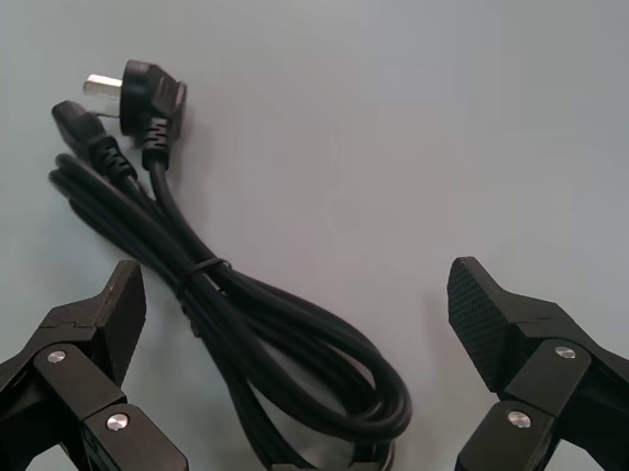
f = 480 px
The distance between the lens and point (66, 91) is twenty-five centimetres.
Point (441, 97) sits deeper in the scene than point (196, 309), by eight centimetres.
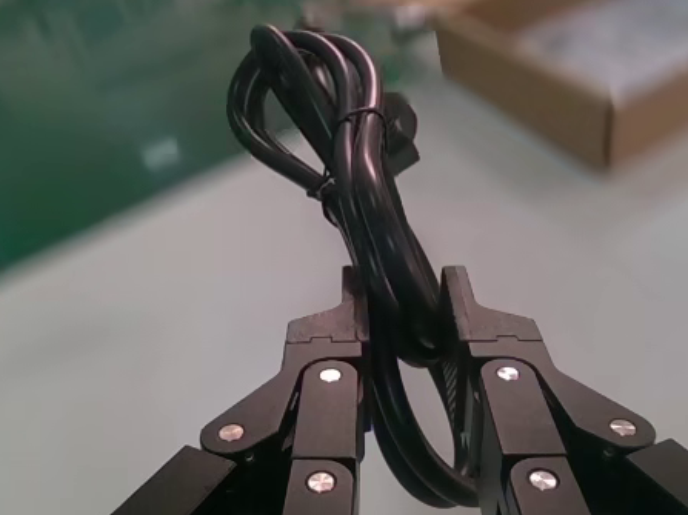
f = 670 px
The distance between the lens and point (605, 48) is forty-nine centimetres.
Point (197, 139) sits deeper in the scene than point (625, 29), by one hundred fifty-four centimetres.
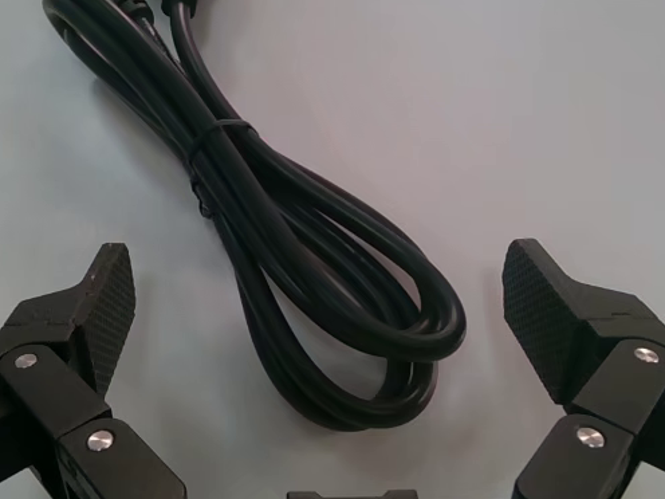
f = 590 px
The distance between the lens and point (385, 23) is twenty-three centimetres.
